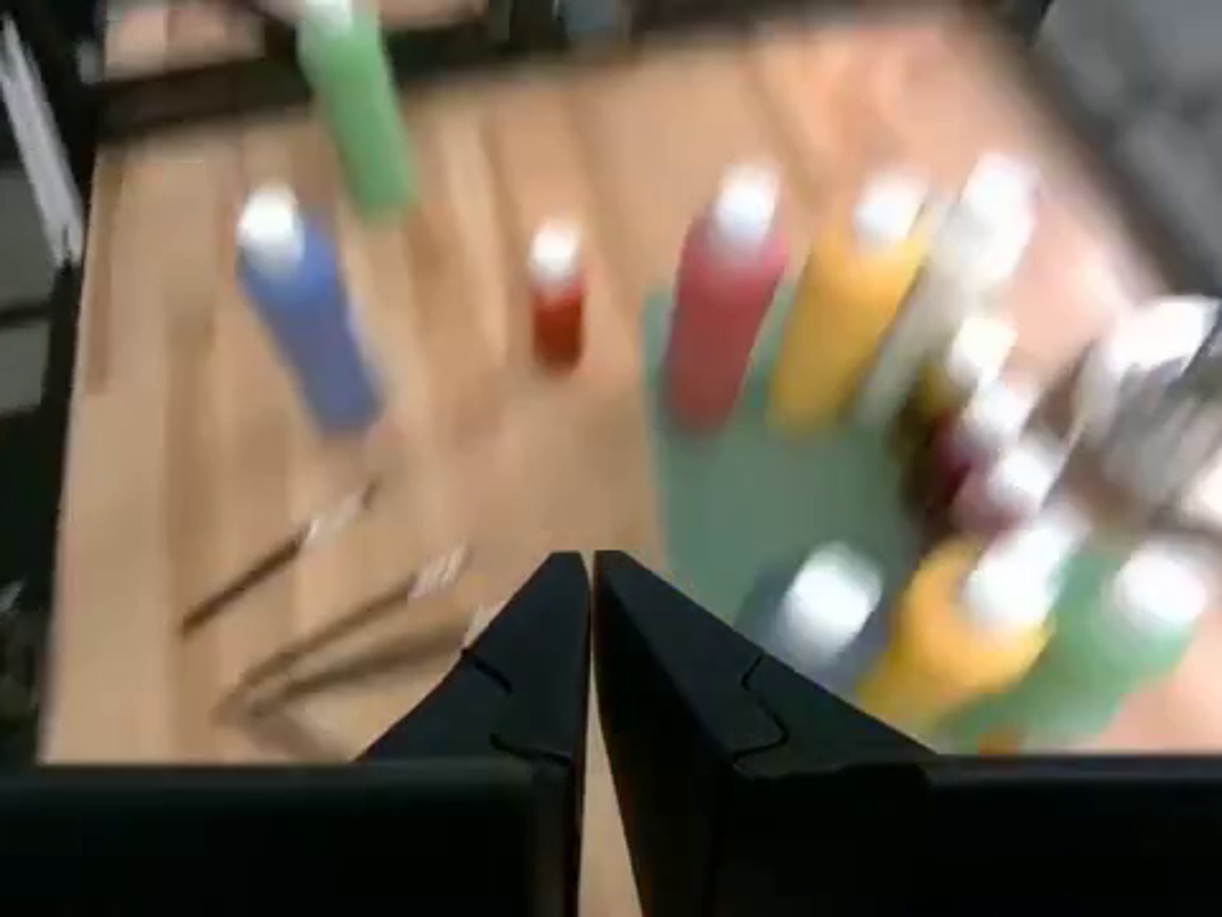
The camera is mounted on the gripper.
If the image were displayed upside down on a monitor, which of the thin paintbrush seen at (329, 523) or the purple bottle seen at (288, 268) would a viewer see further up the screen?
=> the thin paintbrush
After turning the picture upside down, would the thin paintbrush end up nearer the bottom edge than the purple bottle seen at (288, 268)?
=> no
